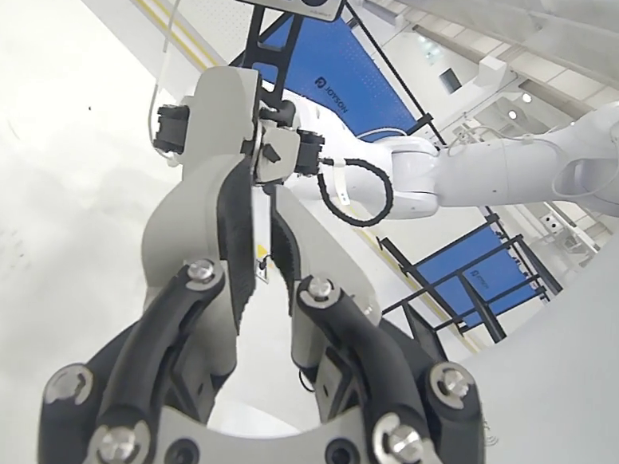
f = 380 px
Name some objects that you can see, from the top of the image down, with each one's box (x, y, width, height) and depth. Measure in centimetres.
1. black metal frame: [240, 6, 64, 102], 25.9 cm
2. blue partition panel: [267, 19, 148, 116], 333.8 cm
3. blue partition panel: [416, 223, 122, 104], 369.2 cm

